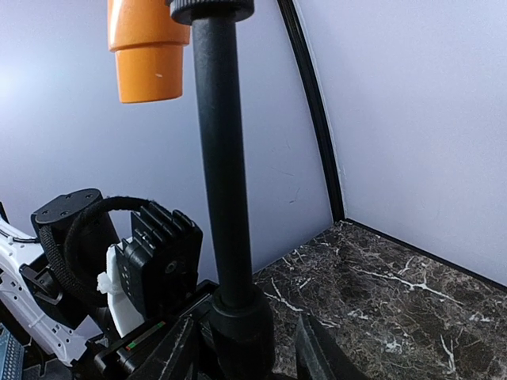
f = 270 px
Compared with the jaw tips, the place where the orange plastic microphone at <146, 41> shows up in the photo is higher.
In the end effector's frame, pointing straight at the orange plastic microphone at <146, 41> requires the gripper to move up.
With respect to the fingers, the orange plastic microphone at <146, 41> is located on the left.
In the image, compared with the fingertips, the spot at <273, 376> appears lower.
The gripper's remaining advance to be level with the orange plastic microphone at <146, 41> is 2.6 centimeters.
